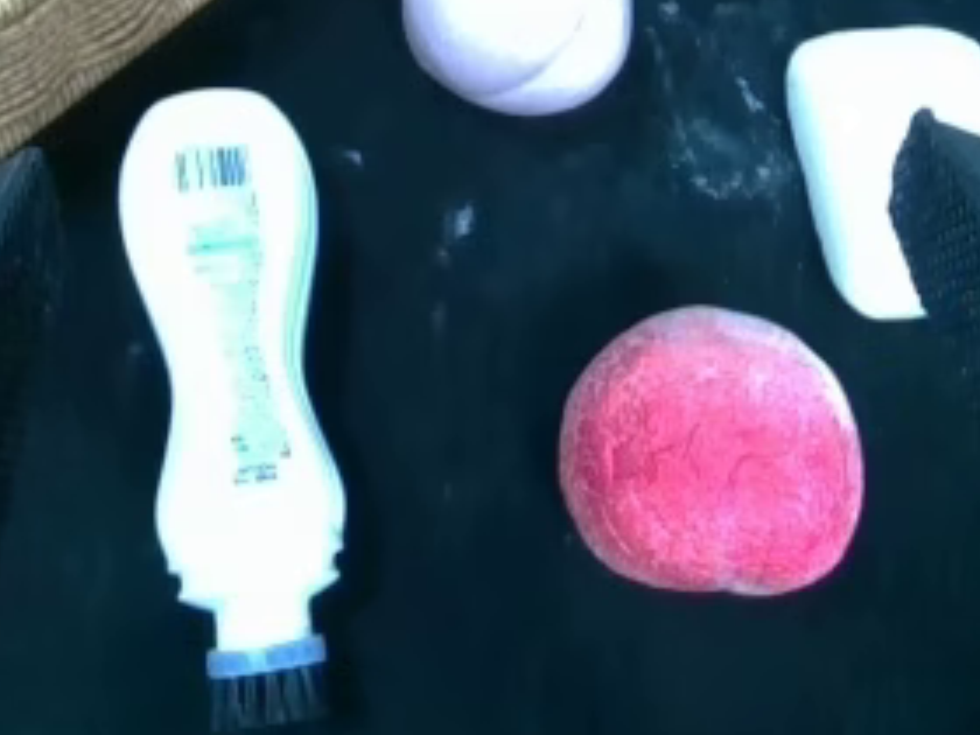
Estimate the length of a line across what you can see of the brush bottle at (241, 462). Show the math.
Physical size: about 13.7 cm
Edges: (207, 89), (261, 674)
Apparent size = sqrt((261 - 207)^2 + (674 - 89)^2) = 587 px
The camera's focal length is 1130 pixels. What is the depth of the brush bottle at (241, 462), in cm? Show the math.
Distance from the camera = focal length * physical size / apparent size = 1130 * 13.7 / 587 = 26.4 cm
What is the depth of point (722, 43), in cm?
35.2
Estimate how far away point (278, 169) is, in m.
0.278
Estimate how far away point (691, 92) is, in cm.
34.4
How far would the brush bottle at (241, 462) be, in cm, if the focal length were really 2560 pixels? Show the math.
Distance from the camera = focal length * physical size / apparent size = 2560 * 13.7 / 587 = 59.7 cm
